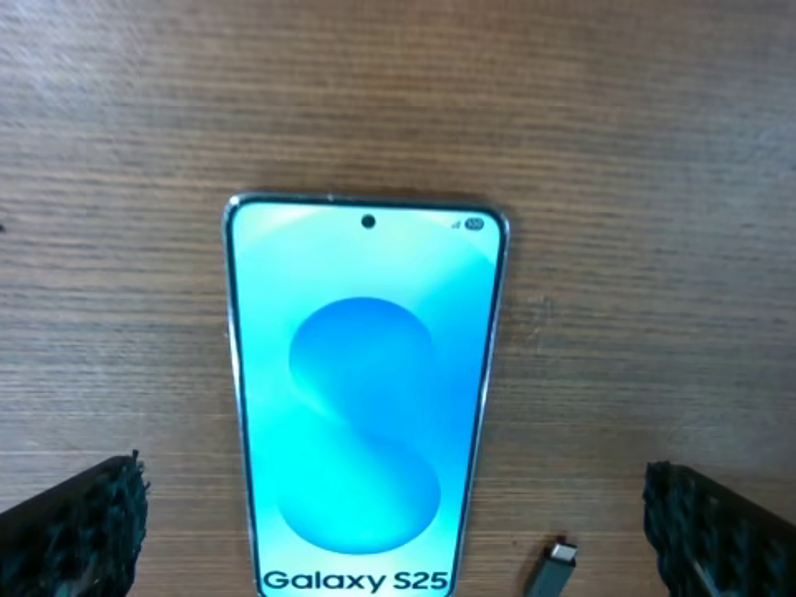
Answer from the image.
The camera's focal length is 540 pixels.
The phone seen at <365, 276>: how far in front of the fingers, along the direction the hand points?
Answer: 0.057 m
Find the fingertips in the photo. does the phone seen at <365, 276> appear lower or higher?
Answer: higher
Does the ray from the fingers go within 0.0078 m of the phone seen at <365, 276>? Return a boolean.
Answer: false
